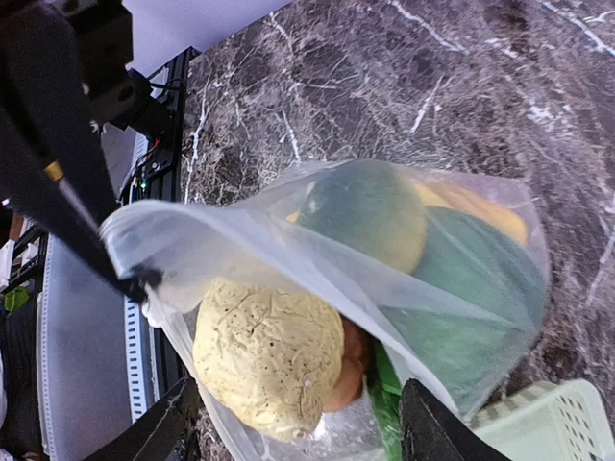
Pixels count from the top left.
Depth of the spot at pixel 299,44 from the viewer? 44.1 centimeters
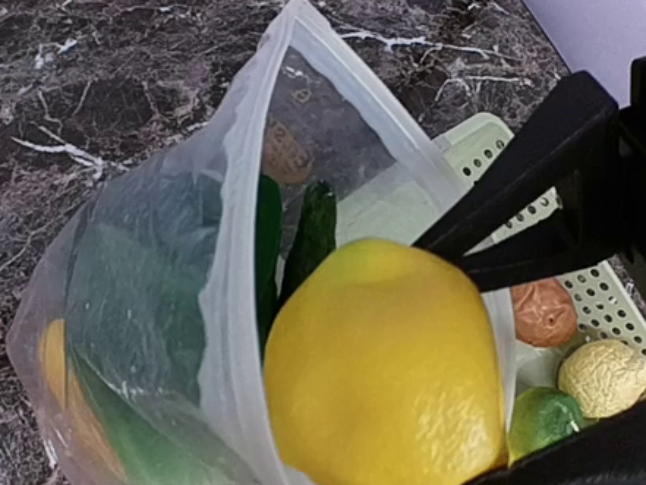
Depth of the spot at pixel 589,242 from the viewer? 14.1 centimeters
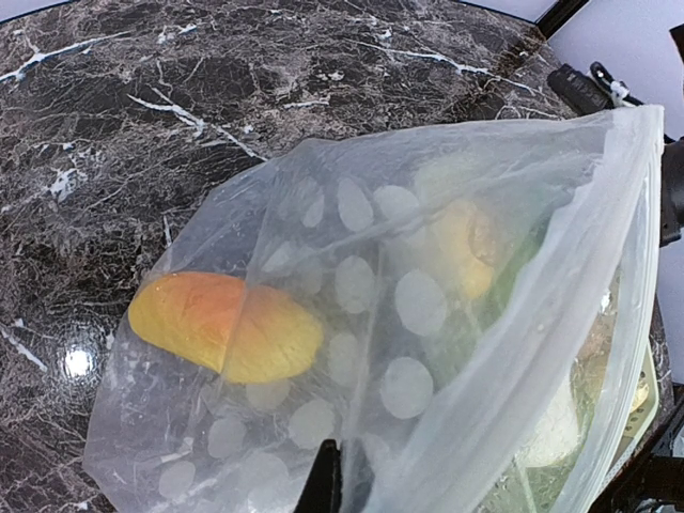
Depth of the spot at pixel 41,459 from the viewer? 17.6 centimeters
